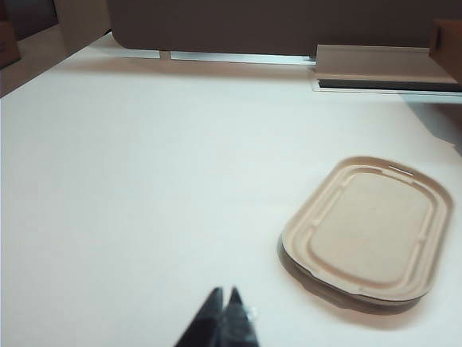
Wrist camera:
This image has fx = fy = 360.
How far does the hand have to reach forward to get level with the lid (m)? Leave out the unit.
0.187
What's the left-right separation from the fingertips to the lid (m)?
right 0.103
